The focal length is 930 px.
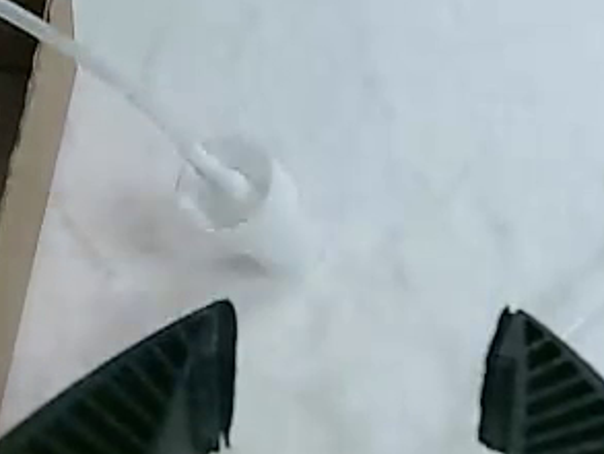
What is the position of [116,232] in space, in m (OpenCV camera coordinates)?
(-0.050, 0.001, 0.252)

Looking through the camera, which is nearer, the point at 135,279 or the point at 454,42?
the point at 135,279

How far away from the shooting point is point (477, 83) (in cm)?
30.8

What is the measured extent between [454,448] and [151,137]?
12.3 cm

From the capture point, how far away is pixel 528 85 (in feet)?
1.022

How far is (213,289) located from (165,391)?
0.436ft

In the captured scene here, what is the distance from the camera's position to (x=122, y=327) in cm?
23.6

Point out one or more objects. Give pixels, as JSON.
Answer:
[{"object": "box", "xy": [36, 151]}]

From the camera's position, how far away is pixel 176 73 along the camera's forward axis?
29.1cm

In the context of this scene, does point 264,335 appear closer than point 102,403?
No

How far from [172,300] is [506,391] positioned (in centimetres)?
13.7

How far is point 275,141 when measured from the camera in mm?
280

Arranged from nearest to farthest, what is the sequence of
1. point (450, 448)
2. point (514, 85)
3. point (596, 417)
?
point (596, 417) < point (450, 448) < point (514, 85)

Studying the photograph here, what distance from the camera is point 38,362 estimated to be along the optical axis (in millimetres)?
228

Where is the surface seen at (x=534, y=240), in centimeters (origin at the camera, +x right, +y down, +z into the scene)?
(6.8, 0.4, 27.1)

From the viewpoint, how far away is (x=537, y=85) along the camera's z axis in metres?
0.312

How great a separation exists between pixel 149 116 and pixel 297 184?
0.050 meters

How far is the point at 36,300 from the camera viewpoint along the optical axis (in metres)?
0.236
